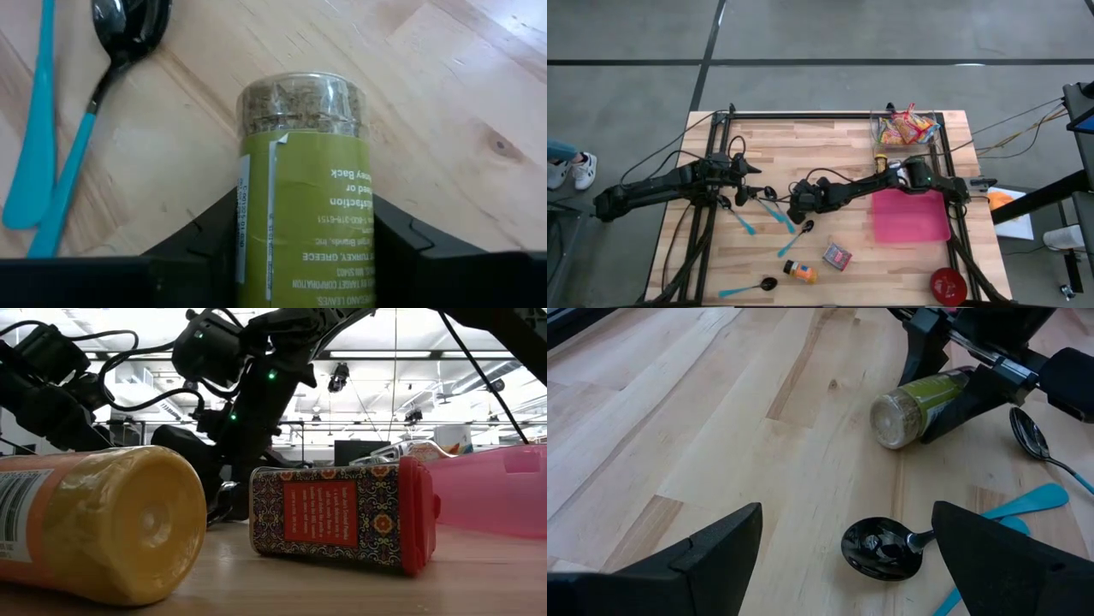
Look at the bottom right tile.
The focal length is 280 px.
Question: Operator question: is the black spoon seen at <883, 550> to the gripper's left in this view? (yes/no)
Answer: no

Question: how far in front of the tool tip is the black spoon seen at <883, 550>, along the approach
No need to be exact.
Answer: about 3 centimeters

